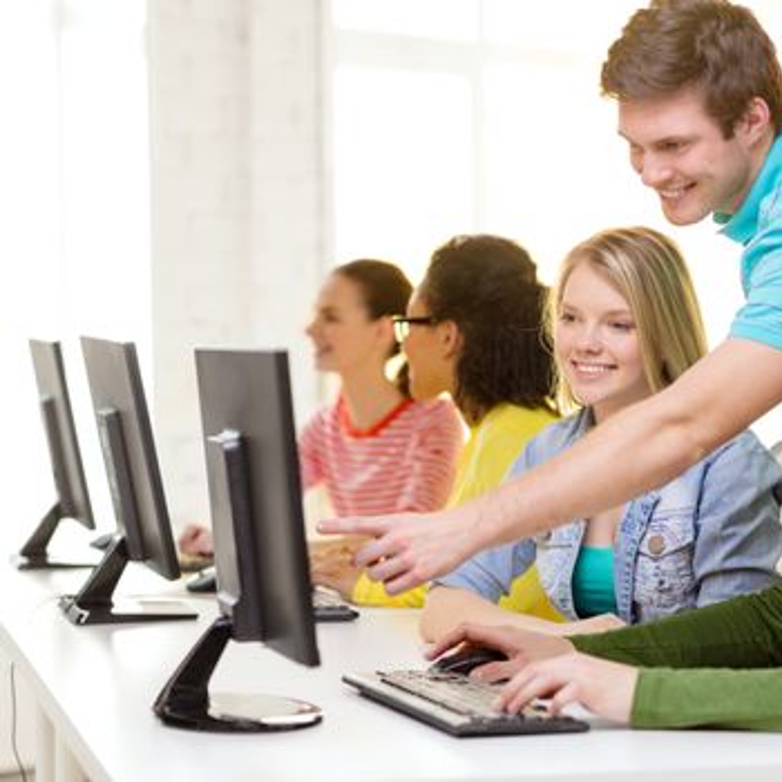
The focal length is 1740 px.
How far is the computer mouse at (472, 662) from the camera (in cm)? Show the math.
Endpoints: (429, 670), (506, 657)
True size ≈ 9.1 cm
Apparent size = √((506 − 429)² + (670 − 657)²) = 78 px
Depth = focal length × true size ÷ apparent size = 1740 × 9.1 ÷ 78 = 203.0 cm
